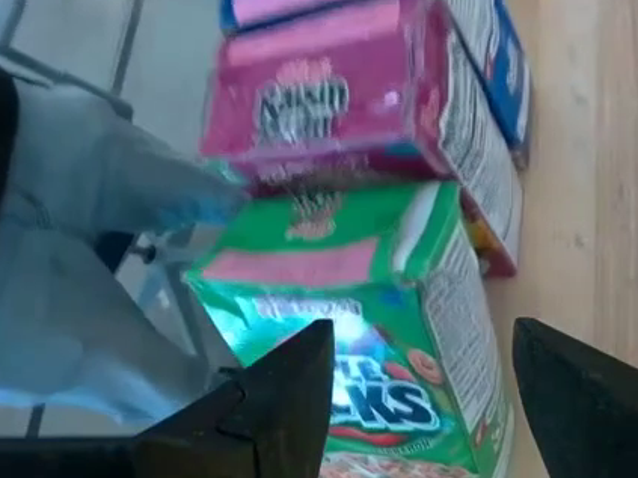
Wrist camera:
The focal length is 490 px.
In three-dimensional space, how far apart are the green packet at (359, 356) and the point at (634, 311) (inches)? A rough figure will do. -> 5in.
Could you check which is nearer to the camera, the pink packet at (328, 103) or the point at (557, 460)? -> The point at (557, 460).
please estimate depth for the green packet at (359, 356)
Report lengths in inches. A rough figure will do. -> 5in.
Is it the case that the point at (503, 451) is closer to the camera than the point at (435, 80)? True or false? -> False.
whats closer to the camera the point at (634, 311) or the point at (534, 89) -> The point at (634, 311).
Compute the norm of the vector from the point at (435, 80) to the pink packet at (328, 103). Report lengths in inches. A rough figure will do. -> 1in.
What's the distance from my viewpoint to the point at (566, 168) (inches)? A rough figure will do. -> 8in.
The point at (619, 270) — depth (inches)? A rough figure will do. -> 7in.
